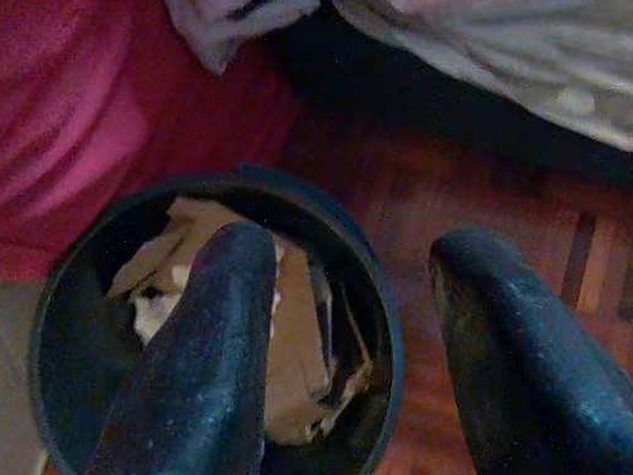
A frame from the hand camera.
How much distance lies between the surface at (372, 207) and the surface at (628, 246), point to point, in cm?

33.9

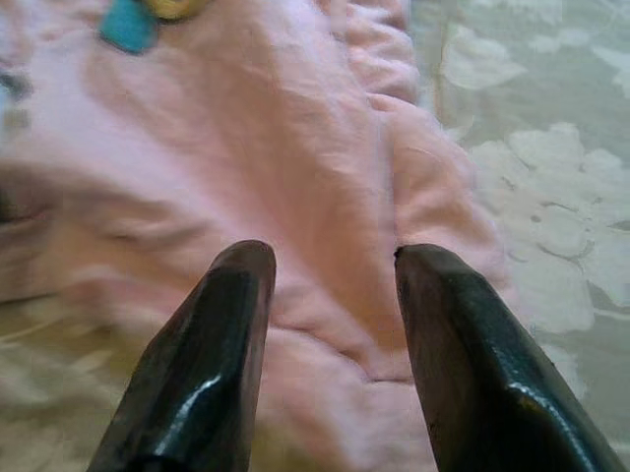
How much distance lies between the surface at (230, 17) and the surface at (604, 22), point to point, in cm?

24.6

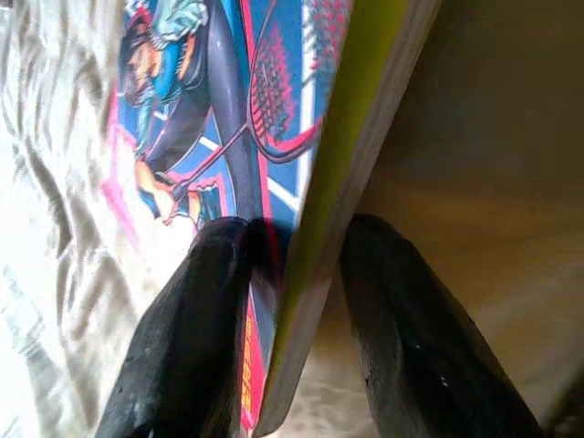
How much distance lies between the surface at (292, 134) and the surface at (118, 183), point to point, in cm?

20.5

